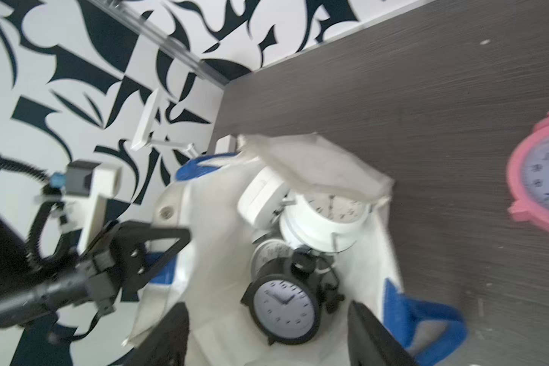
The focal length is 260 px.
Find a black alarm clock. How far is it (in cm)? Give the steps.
Position in the image: (289, 292)
Opposite edges: (255, 322), (334, 270)
Size in pixels = sqrt((334 - 255)^2 + (322 - 270)^2) = 95 px
Actual size: about 13.3 cm
Distance from the camera = focal length * actual size / size in pixels = 260 * 13.3 / 95 = 36.4 cm
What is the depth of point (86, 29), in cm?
70.7
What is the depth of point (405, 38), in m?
0.465
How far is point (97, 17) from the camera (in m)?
0.724
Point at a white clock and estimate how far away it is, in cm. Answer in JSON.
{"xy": [321, 219], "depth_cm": 32.2}
